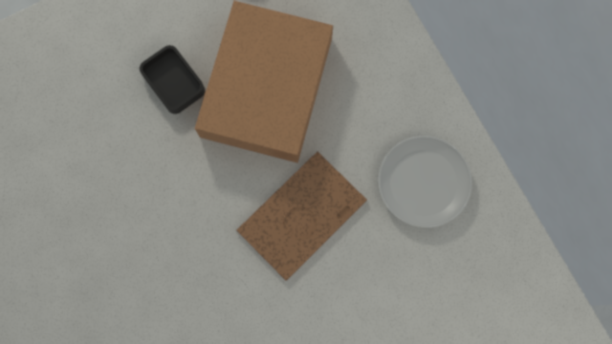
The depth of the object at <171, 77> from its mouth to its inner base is 2 cm.
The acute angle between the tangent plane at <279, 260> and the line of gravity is 90°.
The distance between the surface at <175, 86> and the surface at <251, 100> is 14 cm.
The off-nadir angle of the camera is 11°.
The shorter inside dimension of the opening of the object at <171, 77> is 6 cm.
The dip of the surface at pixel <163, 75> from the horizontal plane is 0°.
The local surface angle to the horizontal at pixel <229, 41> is 0°.
